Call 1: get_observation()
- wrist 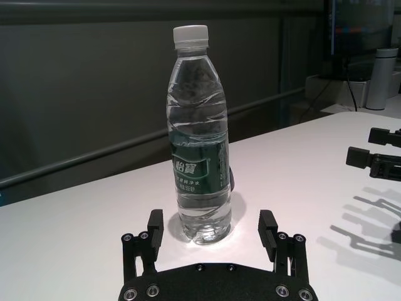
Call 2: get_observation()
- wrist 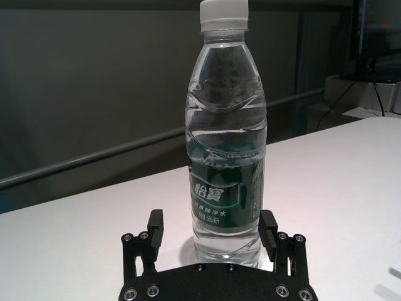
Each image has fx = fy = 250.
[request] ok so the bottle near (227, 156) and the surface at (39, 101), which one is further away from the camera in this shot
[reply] the surface at (39, 101)
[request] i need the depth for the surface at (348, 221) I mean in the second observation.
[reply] 286 mm
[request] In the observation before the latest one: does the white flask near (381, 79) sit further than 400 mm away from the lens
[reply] yes
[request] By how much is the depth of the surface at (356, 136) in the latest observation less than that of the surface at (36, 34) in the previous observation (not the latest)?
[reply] 163 mm
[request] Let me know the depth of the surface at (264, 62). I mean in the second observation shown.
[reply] 1054 mm
